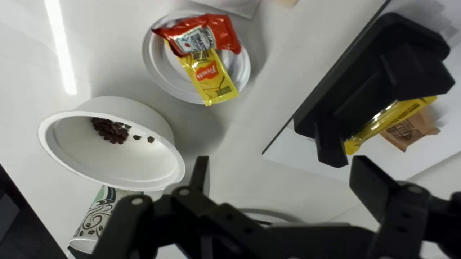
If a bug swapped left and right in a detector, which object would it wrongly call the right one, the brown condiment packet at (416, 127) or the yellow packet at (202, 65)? the yellow packet
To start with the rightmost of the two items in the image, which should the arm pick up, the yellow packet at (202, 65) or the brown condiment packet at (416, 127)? the brown condiment packet
